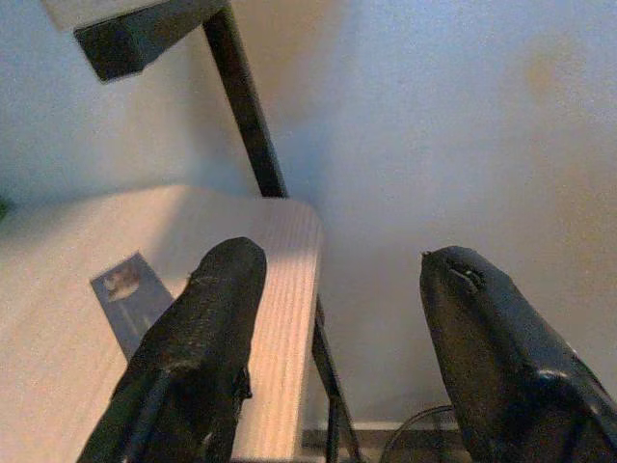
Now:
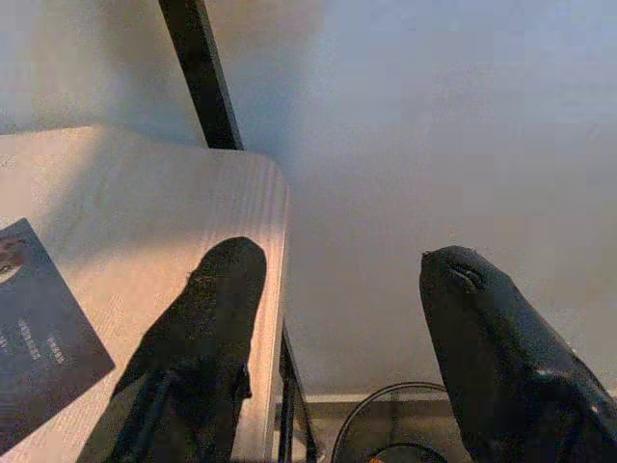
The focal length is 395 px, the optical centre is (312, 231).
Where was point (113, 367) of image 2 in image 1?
hidden
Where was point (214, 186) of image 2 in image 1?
[267, 225]
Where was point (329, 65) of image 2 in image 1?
[351, 131]
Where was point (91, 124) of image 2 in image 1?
[175, 184]
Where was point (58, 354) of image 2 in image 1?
hidden
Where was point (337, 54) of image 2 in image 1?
[357, 123]
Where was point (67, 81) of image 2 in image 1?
[161, 154]
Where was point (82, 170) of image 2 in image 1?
[172, 217]
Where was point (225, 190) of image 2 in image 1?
[275, 228]
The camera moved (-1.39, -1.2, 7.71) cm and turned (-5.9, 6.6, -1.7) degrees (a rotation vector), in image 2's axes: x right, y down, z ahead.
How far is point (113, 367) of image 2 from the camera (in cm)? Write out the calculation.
In image 1: hidden, so can't triangulate
Depth by eye ≈ 15.4 cm
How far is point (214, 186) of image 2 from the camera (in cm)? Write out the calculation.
In image 1: (267, 225)
Lens distortion: small
Without the rotation = (267, 225) rotated by (5.9, -6.6, 1.7) degrees = (220, 181)
Shift in x = 220 − 214 = 6 px, too small to triangulate
Depth by eye ≈ 23.1 cm
